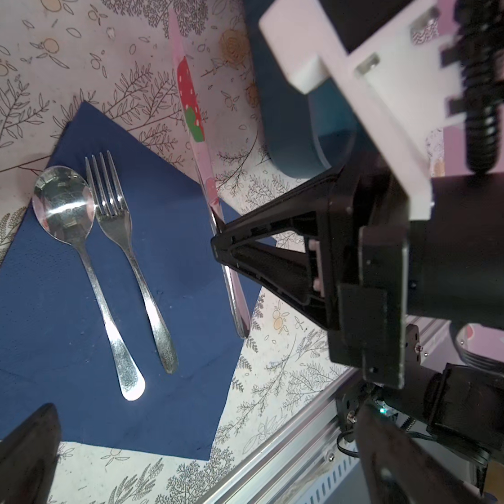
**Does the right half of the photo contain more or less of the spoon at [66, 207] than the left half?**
Less.

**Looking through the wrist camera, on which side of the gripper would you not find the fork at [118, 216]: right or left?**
Right.

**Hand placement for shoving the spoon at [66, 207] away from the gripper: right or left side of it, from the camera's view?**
Right.

